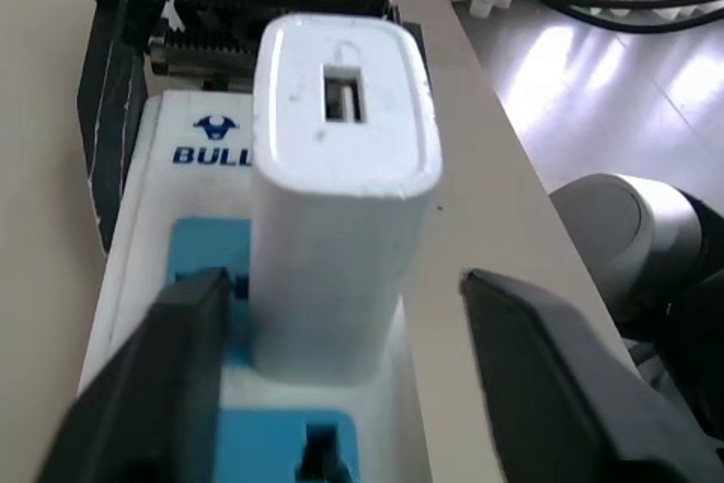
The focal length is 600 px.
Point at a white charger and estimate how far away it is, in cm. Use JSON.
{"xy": [346, 160], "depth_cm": 7.9}
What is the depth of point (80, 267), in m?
0.16
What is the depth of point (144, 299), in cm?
11.8
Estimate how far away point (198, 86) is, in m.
0.19
